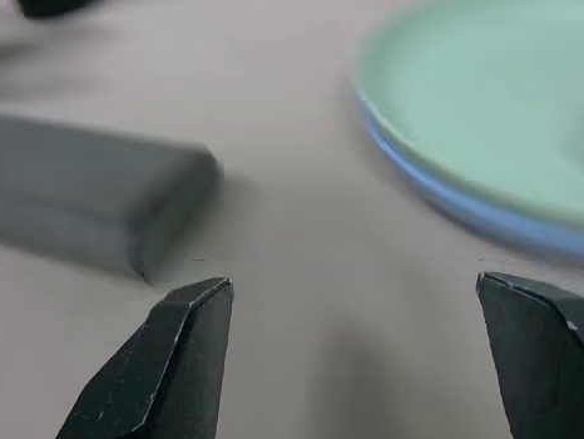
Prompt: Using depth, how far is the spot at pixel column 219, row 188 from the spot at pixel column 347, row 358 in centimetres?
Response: Just about 8.7 cm.

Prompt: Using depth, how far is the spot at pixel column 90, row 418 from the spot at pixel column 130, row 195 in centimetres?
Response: Just about 10.5 cm.

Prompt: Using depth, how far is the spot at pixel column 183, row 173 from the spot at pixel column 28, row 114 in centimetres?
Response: Just about 12.4 cm.

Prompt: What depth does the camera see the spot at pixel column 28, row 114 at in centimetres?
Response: Estimated at 24.3 cm.

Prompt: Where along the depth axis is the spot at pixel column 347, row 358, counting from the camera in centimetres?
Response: Close to 12.9 cm.

